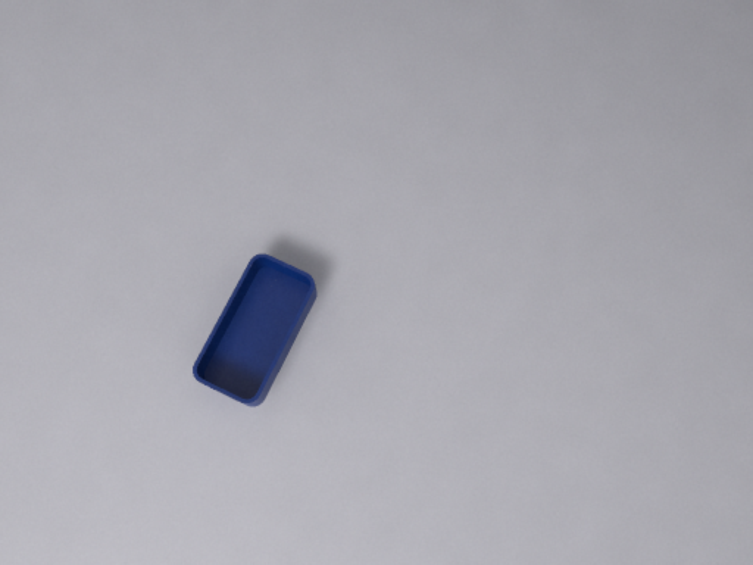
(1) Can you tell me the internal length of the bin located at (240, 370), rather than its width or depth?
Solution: Approx. 7 cm.
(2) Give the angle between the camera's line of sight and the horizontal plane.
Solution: Approx. 75 deg.
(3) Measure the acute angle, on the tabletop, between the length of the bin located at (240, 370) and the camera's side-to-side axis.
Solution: Approx. 65 deg.
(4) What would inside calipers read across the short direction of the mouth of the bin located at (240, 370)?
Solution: Approx. 3 cm.
